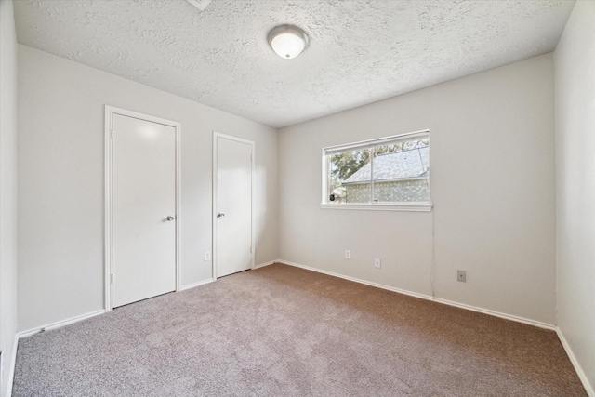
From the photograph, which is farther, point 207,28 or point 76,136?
point 76,136

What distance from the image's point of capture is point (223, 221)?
347 centimetres

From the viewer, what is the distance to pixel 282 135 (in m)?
4.26

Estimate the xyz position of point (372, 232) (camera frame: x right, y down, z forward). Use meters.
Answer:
(0.99, 0.45, 3.14)

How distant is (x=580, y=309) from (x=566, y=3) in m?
1.98

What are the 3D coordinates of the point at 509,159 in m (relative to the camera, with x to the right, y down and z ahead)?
(1.99, -0.37, 2.23)

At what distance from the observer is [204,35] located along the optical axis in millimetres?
1855

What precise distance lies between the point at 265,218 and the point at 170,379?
2.74 meters

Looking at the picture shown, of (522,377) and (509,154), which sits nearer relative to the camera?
(522,377)

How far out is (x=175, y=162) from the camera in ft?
9.60

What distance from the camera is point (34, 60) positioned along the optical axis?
2020 mm

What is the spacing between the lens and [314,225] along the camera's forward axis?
378 centimetres

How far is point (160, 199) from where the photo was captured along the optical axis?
110 inches

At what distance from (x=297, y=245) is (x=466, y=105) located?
2923 mm

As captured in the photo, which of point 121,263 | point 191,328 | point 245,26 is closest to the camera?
point 245,26

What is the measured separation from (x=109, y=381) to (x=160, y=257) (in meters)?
1.44

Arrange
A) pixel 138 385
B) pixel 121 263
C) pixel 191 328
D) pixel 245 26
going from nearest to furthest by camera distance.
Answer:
pixel 138 385, pixel 245 26, pixel 191 328, pixel 121 263

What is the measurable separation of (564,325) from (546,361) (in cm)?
41

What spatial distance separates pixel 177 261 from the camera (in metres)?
2.92

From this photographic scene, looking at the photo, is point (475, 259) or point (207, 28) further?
point (475, 259)

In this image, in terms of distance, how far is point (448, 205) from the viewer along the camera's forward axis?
256 centimetres

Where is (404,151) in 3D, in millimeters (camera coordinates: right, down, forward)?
(1339, -591, 2969)

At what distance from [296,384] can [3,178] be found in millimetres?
2044
